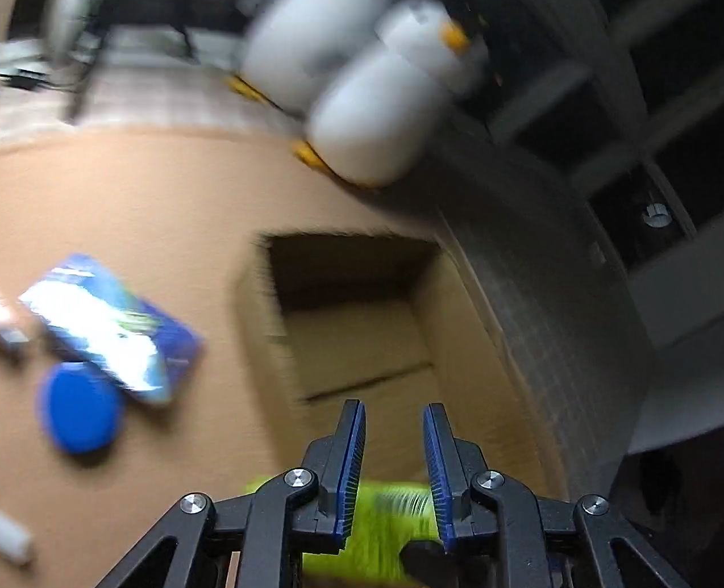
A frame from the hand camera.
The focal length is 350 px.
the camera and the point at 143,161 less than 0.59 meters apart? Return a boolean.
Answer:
true
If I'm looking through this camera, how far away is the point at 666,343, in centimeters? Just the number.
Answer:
108.7
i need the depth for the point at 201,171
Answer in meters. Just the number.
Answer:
0.292
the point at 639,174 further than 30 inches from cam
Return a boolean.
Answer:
true
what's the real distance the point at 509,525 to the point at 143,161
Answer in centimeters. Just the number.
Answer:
35.5
